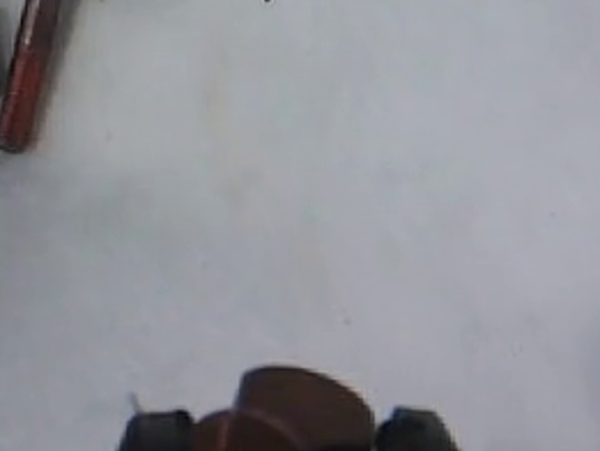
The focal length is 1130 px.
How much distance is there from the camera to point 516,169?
28.7cm

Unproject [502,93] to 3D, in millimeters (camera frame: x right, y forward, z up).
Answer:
(53, 294, 35)

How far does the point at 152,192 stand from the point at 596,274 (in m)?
0.116

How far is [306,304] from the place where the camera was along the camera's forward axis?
0.284 m

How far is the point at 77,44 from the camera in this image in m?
0.316

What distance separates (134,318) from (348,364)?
0.056 metres

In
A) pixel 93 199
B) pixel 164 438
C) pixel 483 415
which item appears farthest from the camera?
pixel 93 199

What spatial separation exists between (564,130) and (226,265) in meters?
0.094

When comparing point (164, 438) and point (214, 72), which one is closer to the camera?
point (164, 438)

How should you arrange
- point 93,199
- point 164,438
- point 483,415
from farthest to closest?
point 93,199, point 483,415, point 164,438

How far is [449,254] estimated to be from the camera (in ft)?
0.927

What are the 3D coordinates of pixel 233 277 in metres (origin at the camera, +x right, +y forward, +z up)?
(-0.017, 0.288, -0.013)

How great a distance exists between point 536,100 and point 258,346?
3.79 inches

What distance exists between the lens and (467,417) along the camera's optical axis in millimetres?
270

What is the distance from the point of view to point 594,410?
266 mm

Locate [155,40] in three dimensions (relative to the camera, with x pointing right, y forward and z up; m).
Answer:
(-0.041, 0.313, 0.052)

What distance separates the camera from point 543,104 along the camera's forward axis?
29.1cm

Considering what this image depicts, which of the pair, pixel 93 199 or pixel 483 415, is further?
pixel 93 199

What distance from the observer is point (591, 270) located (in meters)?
0.276

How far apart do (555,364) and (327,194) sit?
71 mm

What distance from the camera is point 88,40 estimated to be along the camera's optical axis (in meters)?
0.316

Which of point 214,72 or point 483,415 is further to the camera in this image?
point 214,72
